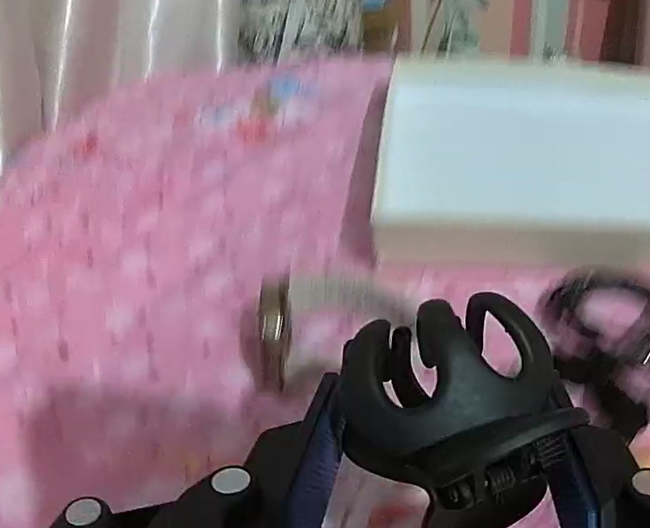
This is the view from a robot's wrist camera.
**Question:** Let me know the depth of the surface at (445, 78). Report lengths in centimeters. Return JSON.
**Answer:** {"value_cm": 39.7}

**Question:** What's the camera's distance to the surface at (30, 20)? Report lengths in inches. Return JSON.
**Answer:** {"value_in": 15.7}

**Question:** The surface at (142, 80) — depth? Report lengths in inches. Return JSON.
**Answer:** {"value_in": 20.0}

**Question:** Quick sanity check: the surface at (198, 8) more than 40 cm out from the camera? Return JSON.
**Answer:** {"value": true}

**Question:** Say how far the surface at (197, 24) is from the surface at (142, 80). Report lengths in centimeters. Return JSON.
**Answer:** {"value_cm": 13.8}

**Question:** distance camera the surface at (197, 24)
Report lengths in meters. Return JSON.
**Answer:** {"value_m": 0.592}

